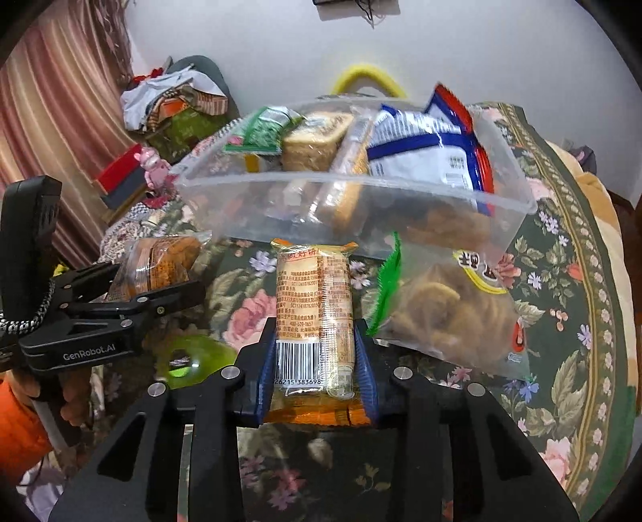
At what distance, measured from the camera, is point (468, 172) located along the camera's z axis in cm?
11.3

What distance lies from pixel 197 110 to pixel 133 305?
1590 millimetres

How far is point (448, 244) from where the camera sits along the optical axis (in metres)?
0.136

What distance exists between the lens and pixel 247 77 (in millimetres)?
1198

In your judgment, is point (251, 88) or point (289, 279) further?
point (251, 88)

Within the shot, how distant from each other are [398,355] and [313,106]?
25.2 centimetres

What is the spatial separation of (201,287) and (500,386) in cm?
19.8

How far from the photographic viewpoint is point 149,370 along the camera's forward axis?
156mm

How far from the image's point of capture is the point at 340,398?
0.087 meters

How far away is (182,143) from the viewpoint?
1240 mm

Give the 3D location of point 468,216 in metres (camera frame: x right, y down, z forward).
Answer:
(0.083, -0.027, 0.112)

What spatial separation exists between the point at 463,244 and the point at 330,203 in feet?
0.280

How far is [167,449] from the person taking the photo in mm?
47

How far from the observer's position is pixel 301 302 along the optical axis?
0.110m

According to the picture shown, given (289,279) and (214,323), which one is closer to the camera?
(289,279)

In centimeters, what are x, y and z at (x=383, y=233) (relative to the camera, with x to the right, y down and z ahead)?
(4.4, -2.1, 15.1)

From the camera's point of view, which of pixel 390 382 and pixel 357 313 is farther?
pixel 357 313

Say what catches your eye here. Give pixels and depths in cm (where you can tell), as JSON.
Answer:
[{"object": "clear plastic bin", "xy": [501, 200]}, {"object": "long orange biscuit pack", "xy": [316, 317], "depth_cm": 10.5}]
